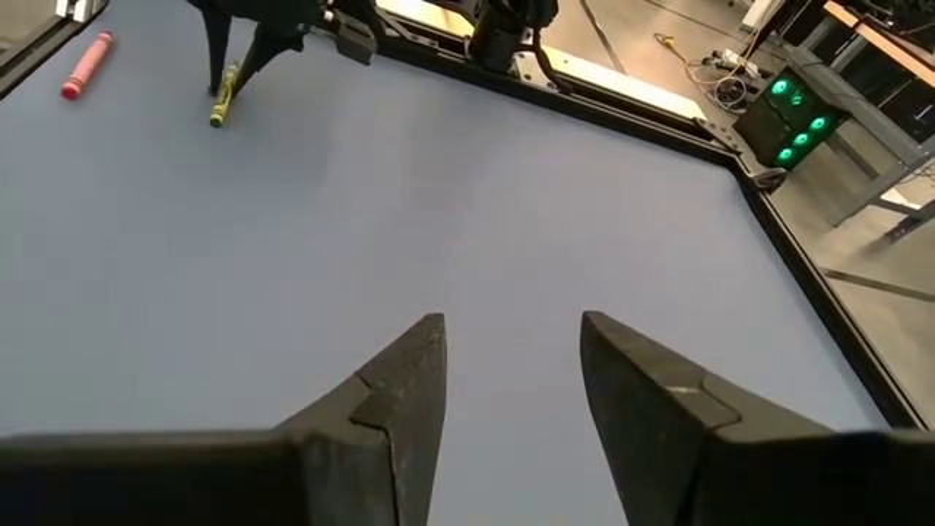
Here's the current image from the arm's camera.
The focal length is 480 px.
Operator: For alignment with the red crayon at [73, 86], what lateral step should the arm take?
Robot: left by 28.0 centimetres
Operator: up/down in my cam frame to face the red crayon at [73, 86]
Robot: up
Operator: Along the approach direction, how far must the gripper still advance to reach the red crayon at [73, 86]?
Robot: 24.7 centimetres
